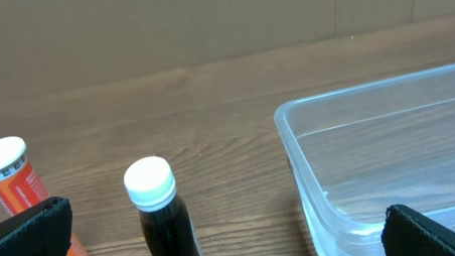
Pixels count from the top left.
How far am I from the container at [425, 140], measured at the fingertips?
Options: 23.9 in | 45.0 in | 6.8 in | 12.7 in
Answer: 12.7 in
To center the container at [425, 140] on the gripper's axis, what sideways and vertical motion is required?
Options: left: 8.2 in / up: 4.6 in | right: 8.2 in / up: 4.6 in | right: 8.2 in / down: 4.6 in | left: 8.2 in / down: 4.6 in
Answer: right: 8.2 in / down: 4.6 in
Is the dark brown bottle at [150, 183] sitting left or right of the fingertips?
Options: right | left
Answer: left
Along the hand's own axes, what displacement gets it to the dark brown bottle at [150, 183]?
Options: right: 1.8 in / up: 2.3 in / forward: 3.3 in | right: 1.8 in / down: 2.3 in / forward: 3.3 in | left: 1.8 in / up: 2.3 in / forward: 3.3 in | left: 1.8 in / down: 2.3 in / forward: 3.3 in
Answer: left: 1.8 in / down: 2.3 in / forward: 3.3 in
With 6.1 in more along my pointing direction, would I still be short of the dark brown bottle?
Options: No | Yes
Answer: No
